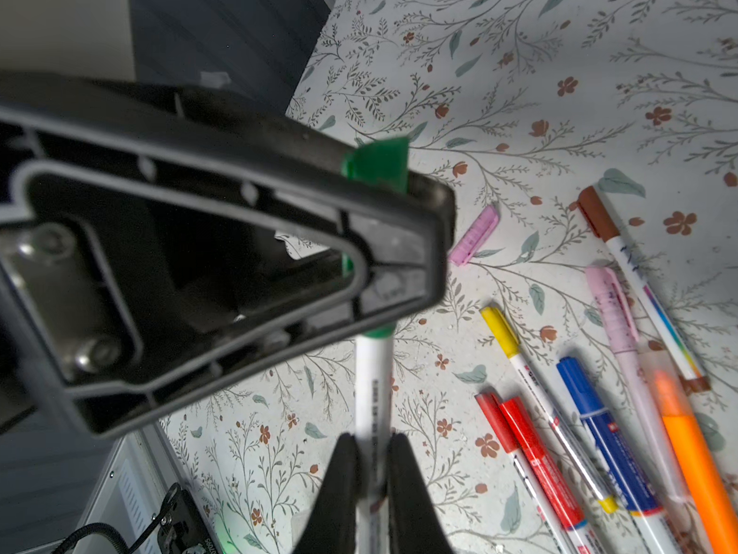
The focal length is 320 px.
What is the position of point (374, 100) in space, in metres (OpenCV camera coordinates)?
(0.007, -0.212, 0.401)

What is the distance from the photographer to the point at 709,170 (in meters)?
0.208

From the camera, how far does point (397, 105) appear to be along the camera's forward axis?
0.378 m

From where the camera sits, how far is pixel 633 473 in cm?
18.4

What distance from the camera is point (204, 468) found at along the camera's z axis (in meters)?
0.421

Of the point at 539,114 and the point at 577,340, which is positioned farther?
the point at 539,114

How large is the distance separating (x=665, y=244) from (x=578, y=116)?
0.120m

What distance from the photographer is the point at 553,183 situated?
0.857 ft

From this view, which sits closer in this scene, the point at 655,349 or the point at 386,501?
the point at 386,501

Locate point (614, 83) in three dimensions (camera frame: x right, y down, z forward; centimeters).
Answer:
(20.1, -14.9, 25.1)

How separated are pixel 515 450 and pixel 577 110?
10.33 inches

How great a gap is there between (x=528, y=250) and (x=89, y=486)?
77.9 cm

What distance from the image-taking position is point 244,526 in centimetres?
36.2

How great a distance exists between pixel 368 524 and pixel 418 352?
0.771 ft

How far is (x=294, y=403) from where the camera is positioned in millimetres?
362

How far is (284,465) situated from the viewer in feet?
1.152

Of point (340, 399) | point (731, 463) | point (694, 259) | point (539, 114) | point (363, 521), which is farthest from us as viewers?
point (340, 399)

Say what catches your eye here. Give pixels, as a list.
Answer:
- white pen (371, 382)
